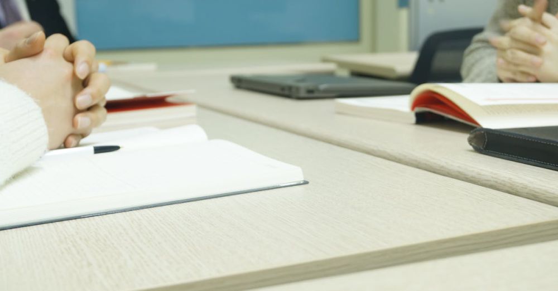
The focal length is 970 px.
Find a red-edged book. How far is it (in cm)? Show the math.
Pixel: (148, 108)
Opposite edges: (105, 106), (195, 110)
Size in the image = sqrt((195 - 105)**2 + (110 - 106)**2) = 90 px
Actual size ~ 10.2 cm
Depth = focal length * actual size / size in the image = 970 * 10.2 / 90 = 109.9 cm
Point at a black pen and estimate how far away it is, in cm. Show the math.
Pixel: (82, 151)
Opposite edges: (43, 155), (119, 148)
Size in the image = sqrt((119 - 43)**2 + (155 - 148)**2) = 76 px
Actual size ~ 7.3 cm
Depth = focal length * actual size / size in the image = 970 * 7.3 / 76 = 93.2 cm
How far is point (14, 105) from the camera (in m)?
0.837
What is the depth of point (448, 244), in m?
0.708
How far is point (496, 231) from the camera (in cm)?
71.8
